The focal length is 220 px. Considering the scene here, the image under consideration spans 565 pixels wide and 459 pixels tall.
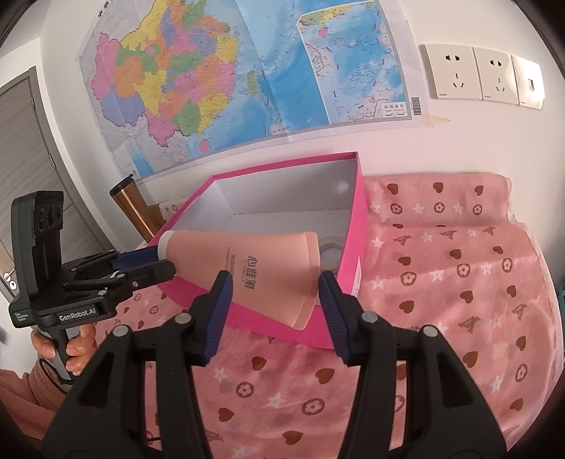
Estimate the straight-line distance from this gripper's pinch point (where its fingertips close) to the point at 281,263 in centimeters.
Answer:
1.3

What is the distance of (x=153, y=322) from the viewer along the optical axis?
1.001ft

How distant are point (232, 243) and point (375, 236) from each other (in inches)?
9.32

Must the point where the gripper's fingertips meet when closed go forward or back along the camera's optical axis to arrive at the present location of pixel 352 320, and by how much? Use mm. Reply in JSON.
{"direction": "back", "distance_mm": 54}

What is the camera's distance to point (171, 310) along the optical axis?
0.320 m

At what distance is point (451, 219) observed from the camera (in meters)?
0.270

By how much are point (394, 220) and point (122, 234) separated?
148.3 cm

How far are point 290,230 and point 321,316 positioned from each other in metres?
0.238

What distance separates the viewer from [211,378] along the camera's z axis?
0.205 meters

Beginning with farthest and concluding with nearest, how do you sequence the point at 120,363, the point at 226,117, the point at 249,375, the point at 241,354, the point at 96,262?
1. the point at 226,117
2. the point at 241,354
3. the point at 249,375
4. the point at 96,262
5. the point at 120,363

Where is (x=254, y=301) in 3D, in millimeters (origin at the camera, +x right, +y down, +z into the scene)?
(-12, 50, 130)

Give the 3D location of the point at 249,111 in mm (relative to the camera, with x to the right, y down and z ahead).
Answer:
(-44, -197, 352)

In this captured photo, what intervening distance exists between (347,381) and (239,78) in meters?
0.449

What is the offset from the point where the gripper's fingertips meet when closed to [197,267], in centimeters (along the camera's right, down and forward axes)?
(-6.0, -0.1, 3.0)

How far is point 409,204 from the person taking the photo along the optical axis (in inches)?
11.83

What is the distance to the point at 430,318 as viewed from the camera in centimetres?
17.1

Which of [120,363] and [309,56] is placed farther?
[309,56]

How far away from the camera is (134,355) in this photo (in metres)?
0.055

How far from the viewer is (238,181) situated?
415 millimetres

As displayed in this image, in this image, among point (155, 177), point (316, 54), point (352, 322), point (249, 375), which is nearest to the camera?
point (352, 322)

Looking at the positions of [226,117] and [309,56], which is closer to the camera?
[309,56]

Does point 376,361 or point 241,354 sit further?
point 241,354

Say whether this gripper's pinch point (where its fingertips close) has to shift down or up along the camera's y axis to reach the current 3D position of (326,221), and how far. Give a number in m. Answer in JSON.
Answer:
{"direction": "up", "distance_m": 0.037}

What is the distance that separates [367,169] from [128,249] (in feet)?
5.114

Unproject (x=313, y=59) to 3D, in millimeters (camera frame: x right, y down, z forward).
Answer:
(59, -241, 253)

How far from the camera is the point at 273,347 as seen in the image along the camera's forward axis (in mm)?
222

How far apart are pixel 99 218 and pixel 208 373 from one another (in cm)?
146.9
